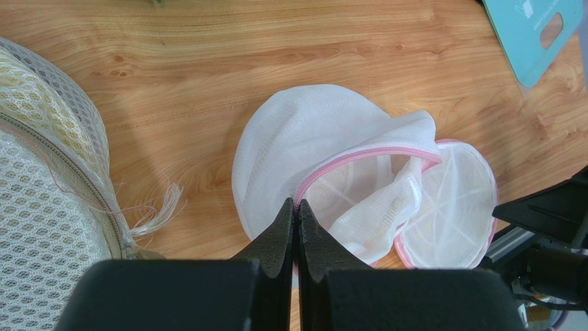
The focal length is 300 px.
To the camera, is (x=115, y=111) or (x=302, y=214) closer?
(x=302, y=214)

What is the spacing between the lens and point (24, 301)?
11.9 centimetres

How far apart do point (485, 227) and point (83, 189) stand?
0.377m

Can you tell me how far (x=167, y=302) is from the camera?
31mm

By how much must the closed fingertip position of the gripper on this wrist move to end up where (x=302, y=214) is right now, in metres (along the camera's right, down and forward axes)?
(0.002, -0.001, -0.029)

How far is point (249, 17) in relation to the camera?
0.260 metres

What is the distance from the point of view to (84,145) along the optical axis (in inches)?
5.49

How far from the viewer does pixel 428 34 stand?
35.3cm

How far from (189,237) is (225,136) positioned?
0.087m

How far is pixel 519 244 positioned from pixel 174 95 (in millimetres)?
479

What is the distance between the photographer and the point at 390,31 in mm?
328

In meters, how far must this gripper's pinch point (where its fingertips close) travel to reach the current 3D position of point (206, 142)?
0.126

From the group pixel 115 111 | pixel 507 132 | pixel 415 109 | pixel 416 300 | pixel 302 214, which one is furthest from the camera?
pixel 507 132

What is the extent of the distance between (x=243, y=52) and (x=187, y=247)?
0.169m

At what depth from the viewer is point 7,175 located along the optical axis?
0.367 ft

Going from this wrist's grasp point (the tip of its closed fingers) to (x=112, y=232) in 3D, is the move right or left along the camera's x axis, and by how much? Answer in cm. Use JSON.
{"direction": "left", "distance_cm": 8.0}

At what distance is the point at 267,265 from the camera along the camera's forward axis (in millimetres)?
72

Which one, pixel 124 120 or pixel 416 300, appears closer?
pixel 416 300

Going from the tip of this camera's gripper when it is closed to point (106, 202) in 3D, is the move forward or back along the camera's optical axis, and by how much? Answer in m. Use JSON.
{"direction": "back", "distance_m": 0.019}

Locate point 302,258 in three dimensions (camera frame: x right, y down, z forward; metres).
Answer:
(0.001, 0.023, 0.078)

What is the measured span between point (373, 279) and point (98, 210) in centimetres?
12.9

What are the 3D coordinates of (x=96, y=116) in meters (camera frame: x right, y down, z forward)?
(-0.136, -0.035, 0.199)

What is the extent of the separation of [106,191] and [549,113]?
0.588 metres

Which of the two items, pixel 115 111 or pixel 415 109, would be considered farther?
pixel 415 109

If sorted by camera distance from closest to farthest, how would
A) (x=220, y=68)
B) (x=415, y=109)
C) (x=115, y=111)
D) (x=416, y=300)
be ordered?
1. (x=416, y=300)
2. (x=115, y=111)
3. (x=220, y=68)
4. (x=415, y=109)

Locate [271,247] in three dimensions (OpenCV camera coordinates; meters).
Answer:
(-0.008, 0.023, 0.086)

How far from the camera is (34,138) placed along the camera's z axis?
0.116m
